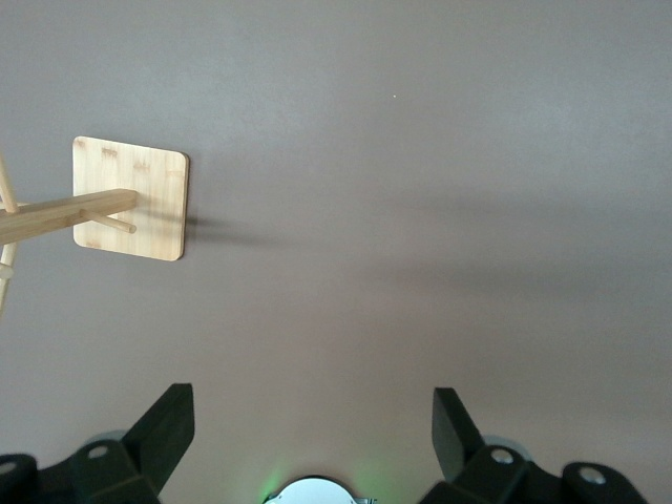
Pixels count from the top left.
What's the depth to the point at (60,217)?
~17 in
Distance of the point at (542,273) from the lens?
~24 in
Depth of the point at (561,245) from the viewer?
~24 in
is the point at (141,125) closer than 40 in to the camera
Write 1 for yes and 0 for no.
1
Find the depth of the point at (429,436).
~27 in
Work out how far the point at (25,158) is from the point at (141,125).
~7 in
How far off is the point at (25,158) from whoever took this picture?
~23 in
